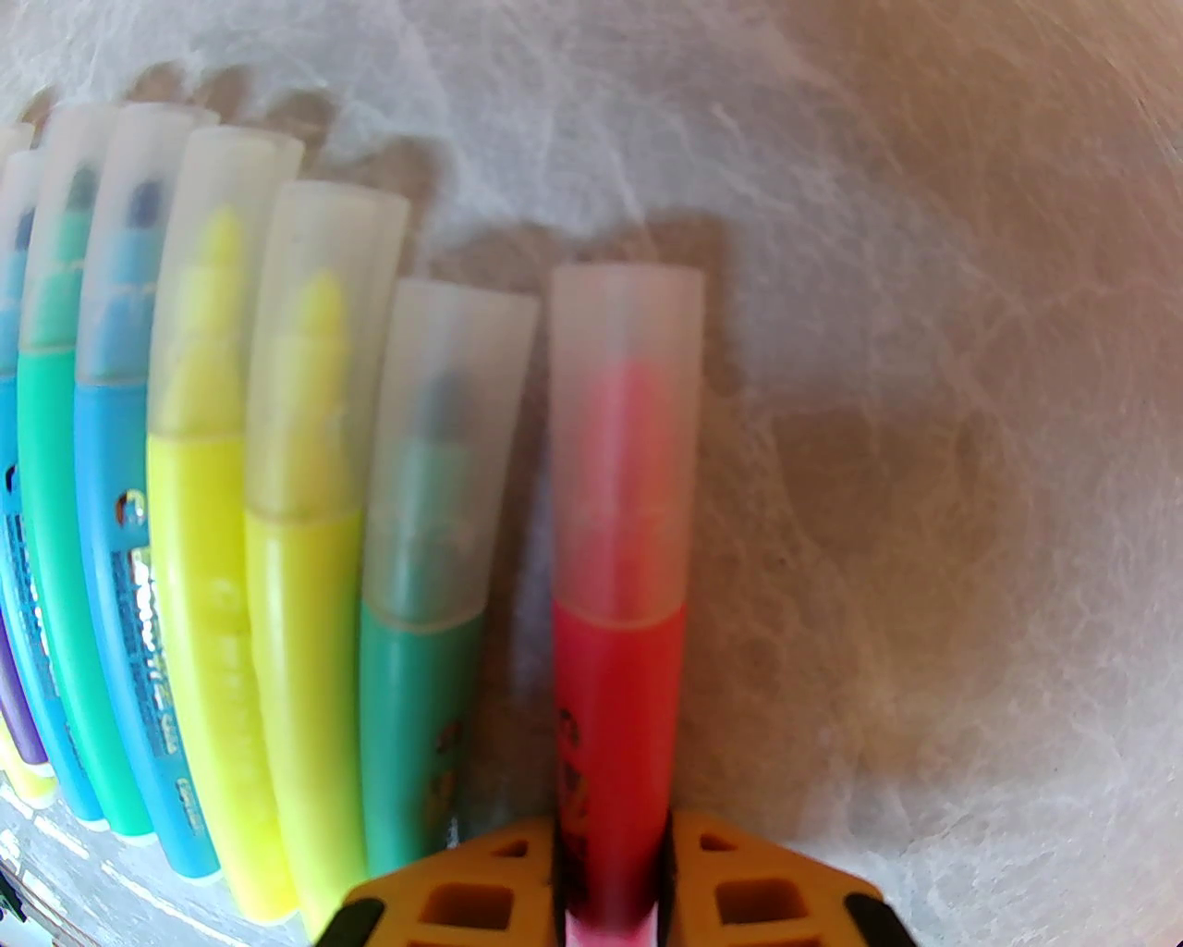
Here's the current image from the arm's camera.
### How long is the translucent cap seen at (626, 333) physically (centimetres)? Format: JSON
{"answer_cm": 3.5}

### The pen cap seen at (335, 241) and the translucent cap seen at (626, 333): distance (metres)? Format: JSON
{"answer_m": 0.032}

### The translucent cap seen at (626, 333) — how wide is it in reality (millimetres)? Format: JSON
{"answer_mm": 14}

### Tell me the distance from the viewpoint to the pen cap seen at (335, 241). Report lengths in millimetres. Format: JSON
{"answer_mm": 55}

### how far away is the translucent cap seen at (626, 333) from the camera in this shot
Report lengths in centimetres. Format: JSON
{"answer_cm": 5.5}

